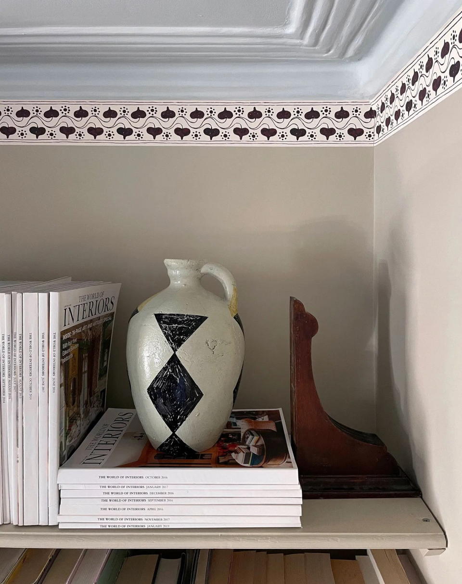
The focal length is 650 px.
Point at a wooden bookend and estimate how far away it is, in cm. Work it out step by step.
Pixel: (328, 437)
Opposite edges: (290, 299), (364, 495)
Span in pixels = sqrt((364 - 290)**2 + (495 - 299)**2) = 210 px
Actual span ~ 27.4 cm
Distance from the camera = focal length * actual span / span in pixels = 650 * 27.4 / 210 = 84.8 cm
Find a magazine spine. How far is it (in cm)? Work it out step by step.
Pixel: (170, 522)
Opposite edges: (60, 522), (298, 522)
Span in pixels = 298 - 60 = 238 px
Actual span ~ 27.9 cm
Distance from the camera = focal length * actual span / span in pixels = 650 * 27.9 / 238 = 76.2 cm
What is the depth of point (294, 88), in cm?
98.3
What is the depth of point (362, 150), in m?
1.005
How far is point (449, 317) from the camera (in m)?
0.748
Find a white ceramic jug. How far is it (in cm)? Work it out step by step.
Pixel: (186, 359)
Opposite edges: (177, 455), (195, 261)
Span in pixels = sqrt((195 - 177)**2 + (455 - 261)**2) = 195 px
Actual span ~ 24.2 cm
Distance from the camera = focal length * actual span / span in pixels = 650 * 24.2 / 195 = 80.7 cm
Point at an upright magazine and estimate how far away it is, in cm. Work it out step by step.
Pixel: (77, 370)
Opposite edges: (52, 523), (89, 286)
Span in pixels = sqrt((89 - 52)**2 + (523 - 286)**2) = 240 px
Actual span ~ 30.3 cm
Distance from the camera = focal length * actual span / span in pixels = 650 * 30.3 / 240 = 82.1 cm
